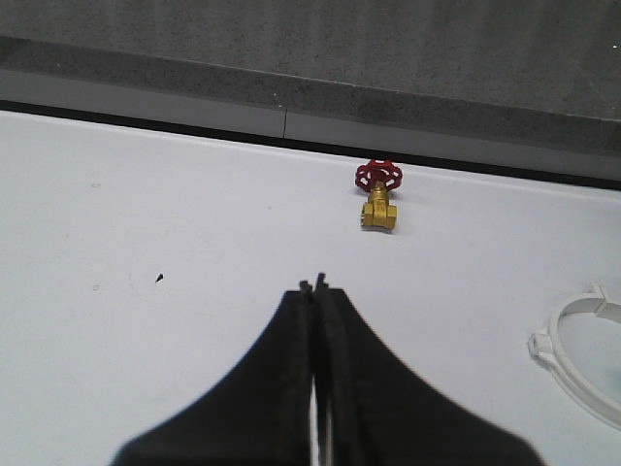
[request] Distance from camera: which is greater, point <360, 97> or point <290, 267>?
1) point <360, 97> 2) point <290, 267>
[reply] 1) point <360, 97>
[request] Give me the depth of point <14, 91>.
1) 32.2 inches 2) 22.9 inches
[reply] 2) 22.9 inches
[request] How far into the scene is point <192, 126>, counting from the camera?
1) 38.1 inches 2) 62.2 inches 3) 23.4 inches 4) 101.4 inches
[reply] 3) 23.4 inches
[request] Is point <54, 324> more remote from the camera than point <172, 152>?
1) Yes 2) No
[reply] 2) No
[request] Camera distance of point <558, 316>?
1) 33.3 inches 2) 16.3 inches
[reply] 2) 16.3 inches
[request] Please compute the straight-line distance between point <54, 324> and point <172, 152>.
1) 17.7 inches 2) 9.8 inches 3) 5.4 inches
[reply] 2) 9.8 inches
[request] dist point <290, 267> to point <558, 316>?
1) 9.4 inches 2) 4.9 inches 3) 2.6 inches 4) 1.3 inches
[reply] 1) 9.4 inches
